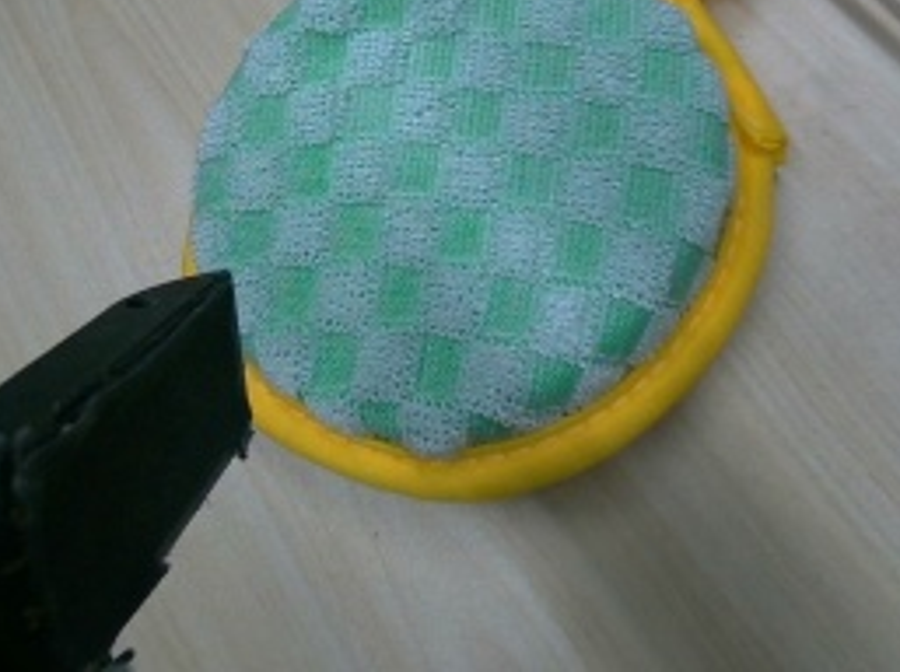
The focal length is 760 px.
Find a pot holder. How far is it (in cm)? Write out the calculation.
Location: (492, 138)
Opposite edges: (188, 250), (772, 175)
Span in pixels = sqrt((772 - 188)^2 + (250 - 175)^2) = 589 px
Actual span: about 11.6 cm
Depth = focal length * actual span / span in pixels = 760 * 11.6 / 589 = 15.0 cm
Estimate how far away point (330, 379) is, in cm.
13.6
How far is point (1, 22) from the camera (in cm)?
20.3
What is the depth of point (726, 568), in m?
0.145
